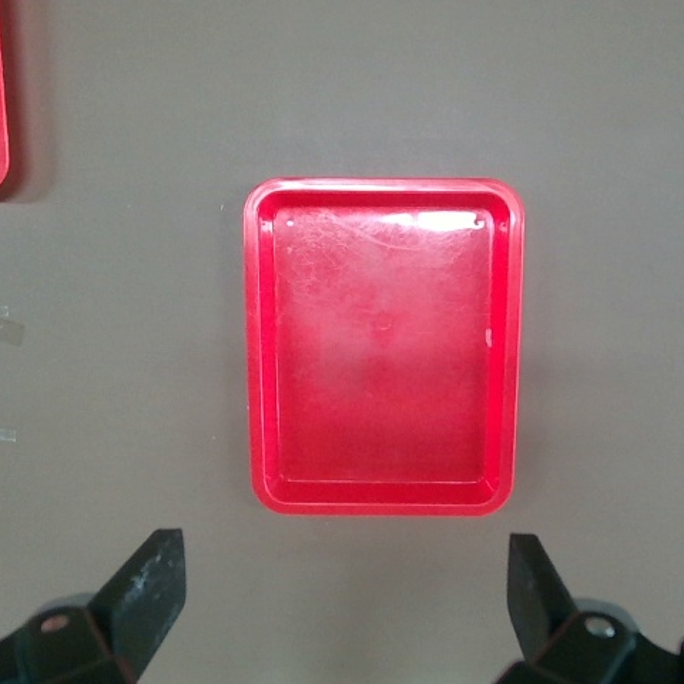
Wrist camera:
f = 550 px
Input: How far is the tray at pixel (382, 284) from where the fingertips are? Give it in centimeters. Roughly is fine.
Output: Close to 41 centimeters.
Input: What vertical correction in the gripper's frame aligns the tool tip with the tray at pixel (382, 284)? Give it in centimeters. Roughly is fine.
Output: Move 7 centimeters up.
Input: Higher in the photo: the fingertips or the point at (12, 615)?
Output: In the photo, the fingertips appear higher than the point at (12, 615).
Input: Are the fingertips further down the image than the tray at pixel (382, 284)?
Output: Yes.
